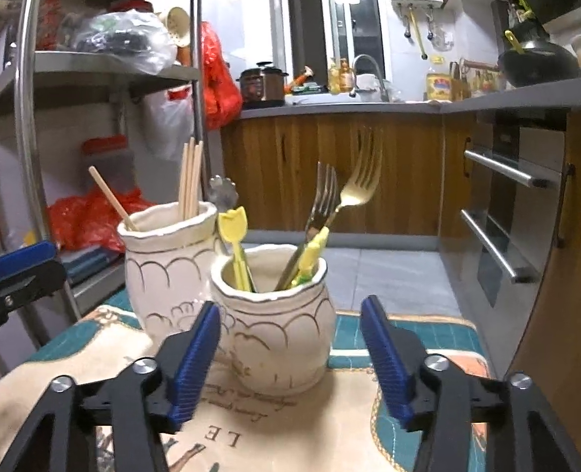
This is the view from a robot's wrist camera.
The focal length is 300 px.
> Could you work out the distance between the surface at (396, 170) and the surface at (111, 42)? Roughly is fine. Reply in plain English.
Just about 135 cm.
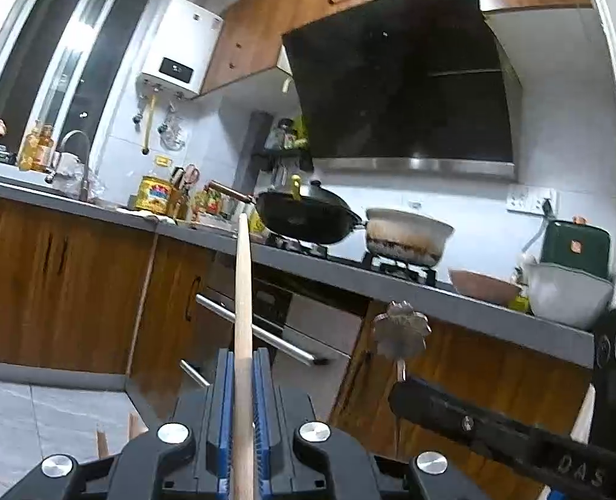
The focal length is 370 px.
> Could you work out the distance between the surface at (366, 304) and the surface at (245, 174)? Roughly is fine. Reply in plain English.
Just about 142 cm.
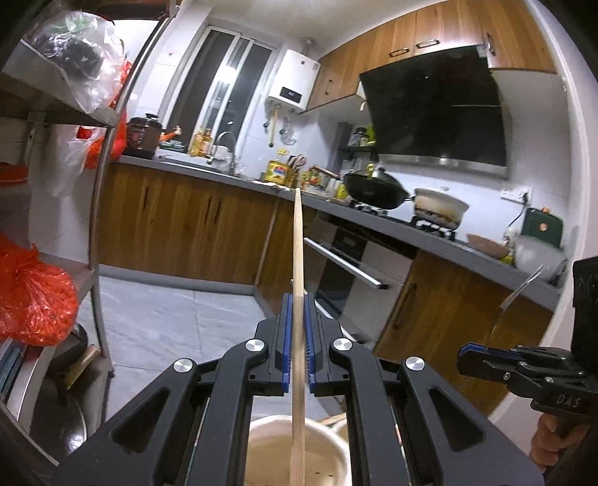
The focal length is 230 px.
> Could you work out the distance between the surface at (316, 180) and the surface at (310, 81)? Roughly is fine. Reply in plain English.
Just about 94 cm.
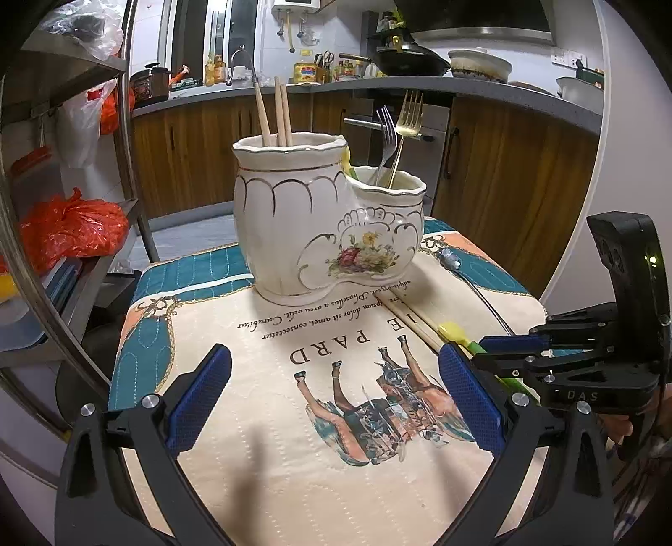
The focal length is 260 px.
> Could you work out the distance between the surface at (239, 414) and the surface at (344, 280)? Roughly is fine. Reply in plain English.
Just about 15 cm.
